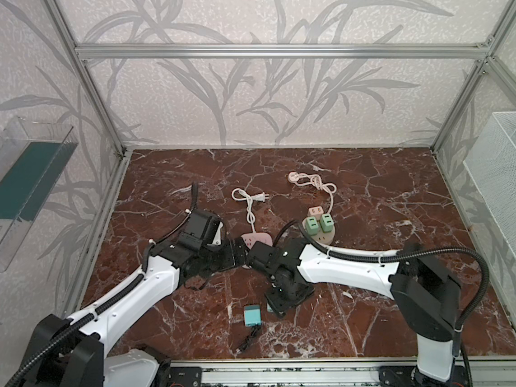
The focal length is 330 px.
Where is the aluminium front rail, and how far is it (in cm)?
(503, 384), 76.9 cm
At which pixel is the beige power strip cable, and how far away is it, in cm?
(299, 178), 112.6 cm
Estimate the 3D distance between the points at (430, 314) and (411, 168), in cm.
80.2
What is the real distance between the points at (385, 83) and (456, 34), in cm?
22.8
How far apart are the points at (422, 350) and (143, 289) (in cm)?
49.9
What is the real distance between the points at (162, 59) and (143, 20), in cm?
12.5
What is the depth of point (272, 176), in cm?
116.0
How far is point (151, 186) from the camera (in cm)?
112.8
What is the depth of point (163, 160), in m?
1.211
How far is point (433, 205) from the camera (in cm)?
108.4
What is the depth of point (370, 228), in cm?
102.6
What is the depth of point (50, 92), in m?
0.894
